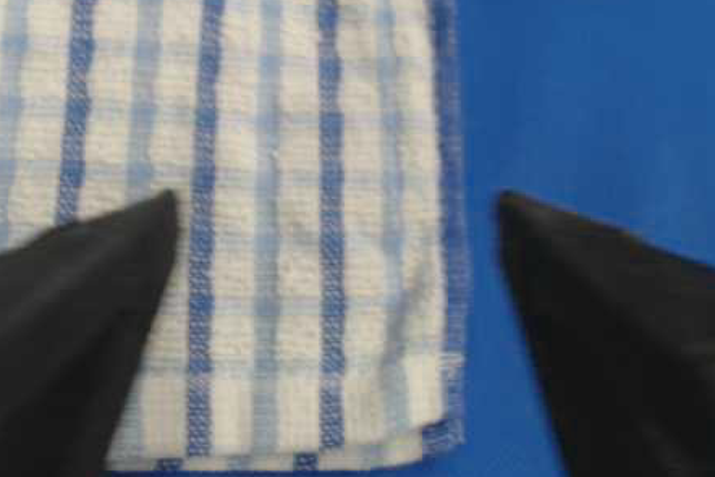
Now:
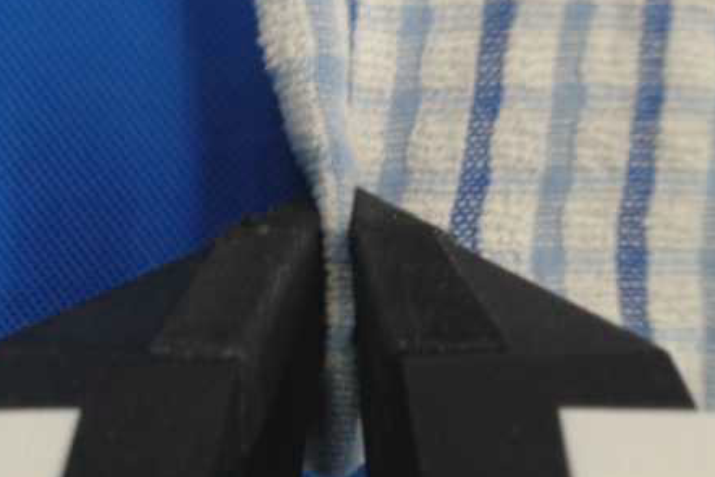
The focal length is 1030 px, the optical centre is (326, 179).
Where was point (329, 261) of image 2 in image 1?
moved
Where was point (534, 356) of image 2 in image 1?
on the gripper
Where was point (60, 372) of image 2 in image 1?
on the gripper
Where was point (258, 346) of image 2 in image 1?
on the gripper
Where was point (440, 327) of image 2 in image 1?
on the gripper
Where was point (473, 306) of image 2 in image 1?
on the gripper
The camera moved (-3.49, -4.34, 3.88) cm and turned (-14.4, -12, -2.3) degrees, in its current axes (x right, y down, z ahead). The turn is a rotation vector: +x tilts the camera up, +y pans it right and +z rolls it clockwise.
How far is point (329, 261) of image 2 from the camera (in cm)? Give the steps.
Same point in image 1: it moved, so can't triangulate
Depth by eye ≈ 13.9 cm
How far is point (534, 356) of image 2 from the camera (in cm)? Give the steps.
Same point in image 1: it moves with the camera, so can't triangulate
Depth by eye ≈ 8.5 cm
